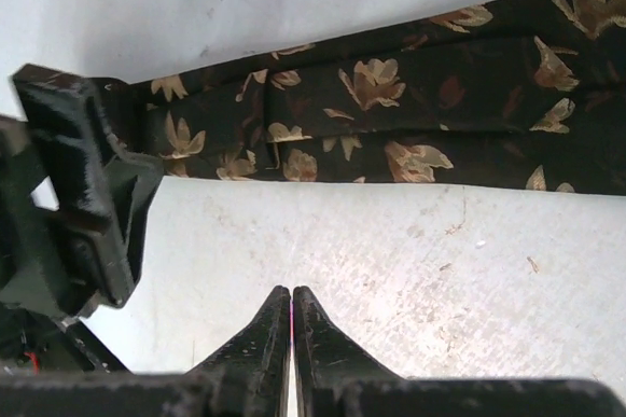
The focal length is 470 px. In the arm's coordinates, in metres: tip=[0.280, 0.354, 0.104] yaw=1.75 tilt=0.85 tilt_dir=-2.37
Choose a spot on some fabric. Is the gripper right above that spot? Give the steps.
Fabric: pixel (561, 88)
Where the gripper would land: (396, 242)
Error right in the picture ≈ 0.065 m
Error up in the picture ≈ 0.067 m
Picture right, in the arm's axes = (cos(yaw), sin(yaw)) = (cos(1.75), sin(1.75)) = (-0.178, 0.984)
Picture up, in the arm's axes = (-sin(yaw), cos(yaw)) = (-0.984, -0.178)
Move = error right * picture right + error up * picture up = 0.065 * (-0.178, 0.984) + 0.067 * (-0.984, -0.178) = (-0.077, 0.052) m
Goal = tip + move = (0.280, 0.354) + (-0.077, 0.052) = (0.203, 0.406) m
Distance to move = sqrt((-0.077)^2 + 0.052^2) = 0.093 m
Lined up (within 0.02 m)? 0.093 >= 0.02, so no
